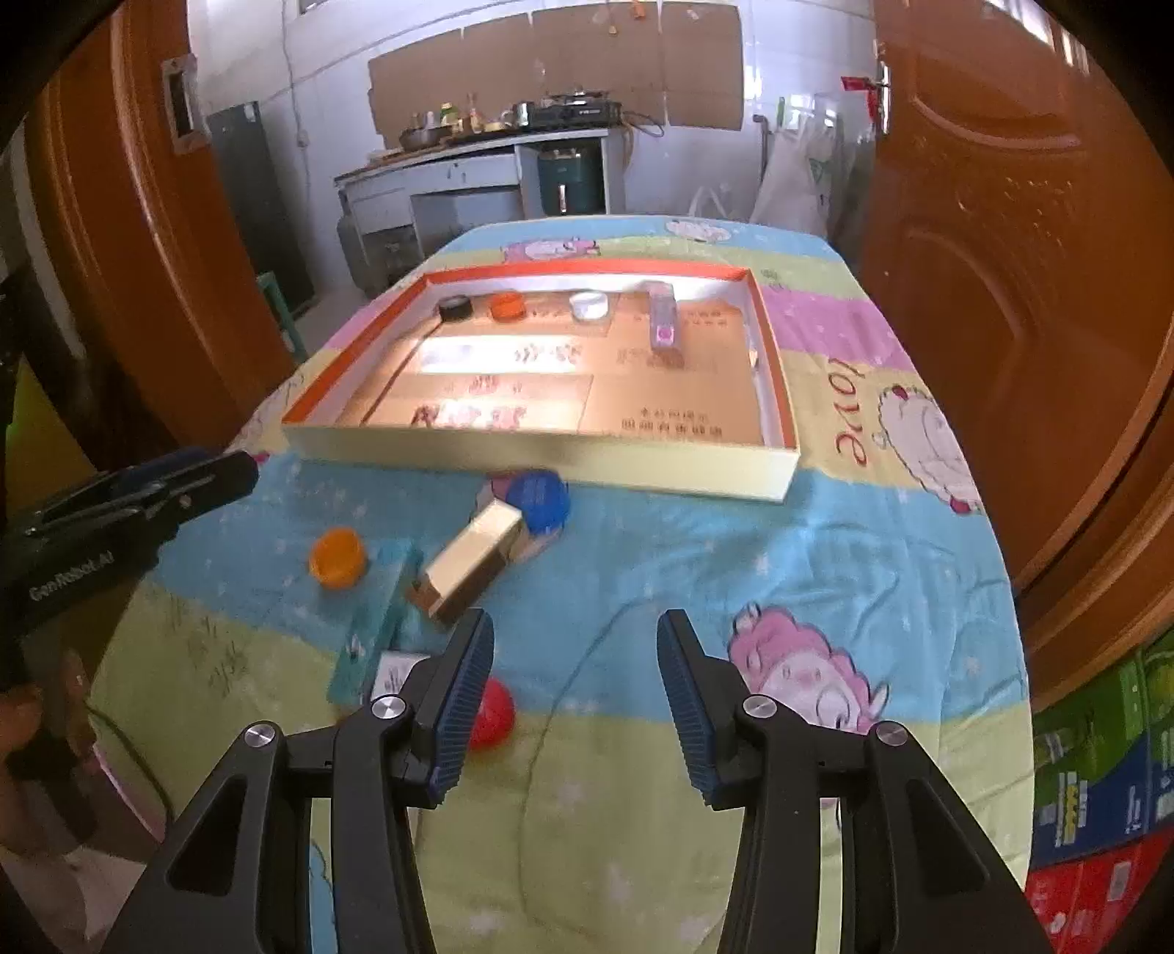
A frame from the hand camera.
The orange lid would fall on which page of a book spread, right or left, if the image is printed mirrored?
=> right
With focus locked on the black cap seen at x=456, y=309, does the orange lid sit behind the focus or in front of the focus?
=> in front of the focus
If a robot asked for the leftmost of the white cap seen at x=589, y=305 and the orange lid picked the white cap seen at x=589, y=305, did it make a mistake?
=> yes
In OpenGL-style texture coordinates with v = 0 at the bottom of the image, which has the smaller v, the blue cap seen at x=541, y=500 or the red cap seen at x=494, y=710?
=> the red cap
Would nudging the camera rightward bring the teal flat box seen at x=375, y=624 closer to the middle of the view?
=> no
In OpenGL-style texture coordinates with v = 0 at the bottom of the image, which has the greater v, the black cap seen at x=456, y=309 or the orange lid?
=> the black cap
